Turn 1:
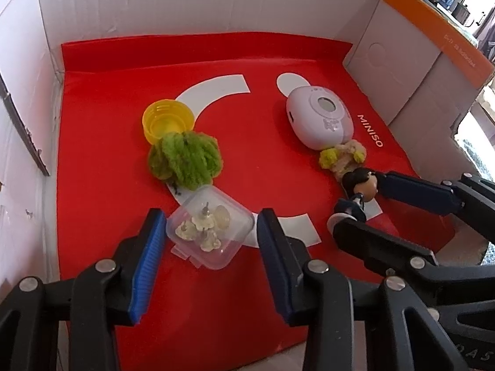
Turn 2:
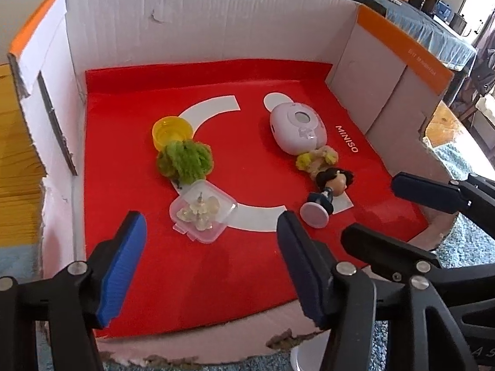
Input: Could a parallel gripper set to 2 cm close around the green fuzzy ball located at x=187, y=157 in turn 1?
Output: no
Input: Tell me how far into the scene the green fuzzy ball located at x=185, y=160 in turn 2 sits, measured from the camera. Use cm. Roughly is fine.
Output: The z-distance from the camera to the green fuzzy ball located at x=185, y=160 in turn 2 is 17 cm.
